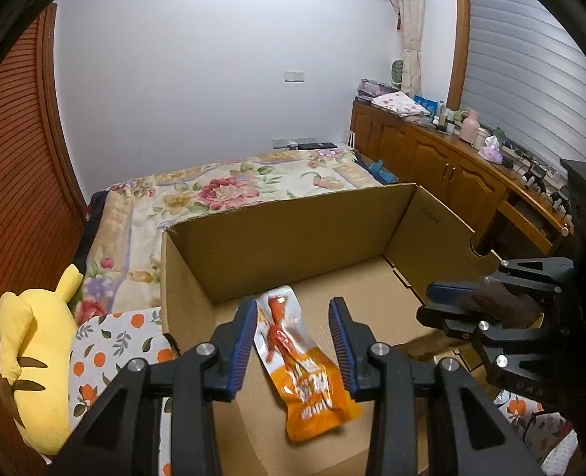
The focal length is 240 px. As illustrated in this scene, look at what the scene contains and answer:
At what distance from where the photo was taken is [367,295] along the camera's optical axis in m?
0.29

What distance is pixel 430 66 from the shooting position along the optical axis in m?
1.32

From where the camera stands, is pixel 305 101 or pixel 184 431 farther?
pixel 305 101

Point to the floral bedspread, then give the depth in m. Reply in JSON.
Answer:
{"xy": [226, 186], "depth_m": 1.023}

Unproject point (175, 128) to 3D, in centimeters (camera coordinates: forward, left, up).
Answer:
(152.1, 89.2, 83.5)

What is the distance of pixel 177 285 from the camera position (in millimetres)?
173

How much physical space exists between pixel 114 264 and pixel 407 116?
1819mm

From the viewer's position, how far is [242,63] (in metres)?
1.39

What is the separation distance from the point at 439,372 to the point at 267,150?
82.24 inches

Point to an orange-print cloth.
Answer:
(101, 357)

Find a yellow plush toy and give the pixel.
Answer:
[32,365]

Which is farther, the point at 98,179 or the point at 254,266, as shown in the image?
the point at 98,179

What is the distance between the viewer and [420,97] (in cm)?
146.5

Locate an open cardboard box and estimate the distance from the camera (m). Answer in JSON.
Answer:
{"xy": [296, 232], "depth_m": 0.254}

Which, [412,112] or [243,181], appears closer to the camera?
[243,181]

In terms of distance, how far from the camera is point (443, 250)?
25.1cm

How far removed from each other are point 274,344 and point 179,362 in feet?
0.58

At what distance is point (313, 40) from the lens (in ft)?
4.59

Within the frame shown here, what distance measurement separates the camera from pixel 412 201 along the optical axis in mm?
287

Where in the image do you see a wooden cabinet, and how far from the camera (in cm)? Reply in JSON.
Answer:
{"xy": [444, 170], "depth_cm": 121.9}

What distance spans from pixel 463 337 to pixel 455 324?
0.034 ft

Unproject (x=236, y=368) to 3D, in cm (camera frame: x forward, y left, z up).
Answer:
(7.6, 2.1, -4.7)
